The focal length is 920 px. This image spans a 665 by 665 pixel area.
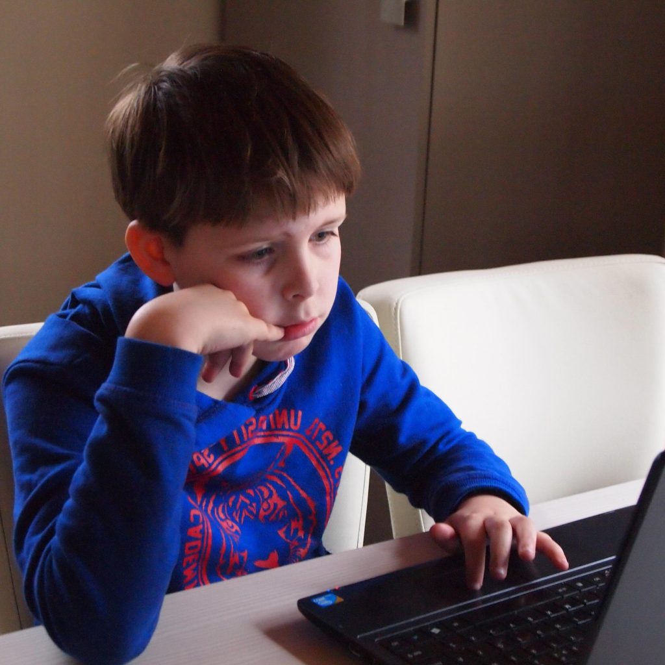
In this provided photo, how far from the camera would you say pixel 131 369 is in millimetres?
683

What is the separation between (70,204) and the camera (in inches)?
90.7

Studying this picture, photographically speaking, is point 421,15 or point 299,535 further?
point 421,15

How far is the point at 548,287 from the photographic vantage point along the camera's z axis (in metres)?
1.29

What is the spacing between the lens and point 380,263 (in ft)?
6.98

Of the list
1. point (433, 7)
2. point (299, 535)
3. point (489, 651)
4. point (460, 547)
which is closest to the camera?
point (489, 651)

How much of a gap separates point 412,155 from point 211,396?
121 cm

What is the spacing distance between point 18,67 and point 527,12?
1168mm

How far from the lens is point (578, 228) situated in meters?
2.16

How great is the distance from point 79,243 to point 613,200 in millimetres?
1321

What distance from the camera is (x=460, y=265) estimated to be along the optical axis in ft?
6.98

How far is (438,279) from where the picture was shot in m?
1.21

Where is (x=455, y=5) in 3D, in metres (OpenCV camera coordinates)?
(0.26, -0.68, 1.91)

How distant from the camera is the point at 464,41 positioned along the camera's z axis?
1.95m

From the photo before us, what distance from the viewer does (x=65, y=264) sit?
7.59 ft

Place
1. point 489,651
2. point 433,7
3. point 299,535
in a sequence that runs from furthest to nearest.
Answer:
point 433,7 > point 299,535 > point 489,651

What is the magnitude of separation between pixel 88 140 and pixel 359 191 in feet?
2.30

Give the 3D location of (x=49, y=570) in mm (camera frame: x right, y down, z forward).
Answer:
(-214, 180, 693)

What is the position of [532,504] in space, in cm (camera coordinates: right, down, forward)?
(28, 24, 129)

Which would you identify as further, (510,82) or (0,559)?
(510,82)

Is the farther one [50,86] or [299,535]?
[50,86]

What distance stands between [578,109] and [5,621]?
1.67 metres

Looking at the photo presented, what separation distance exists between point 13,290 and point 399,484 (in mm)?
1492
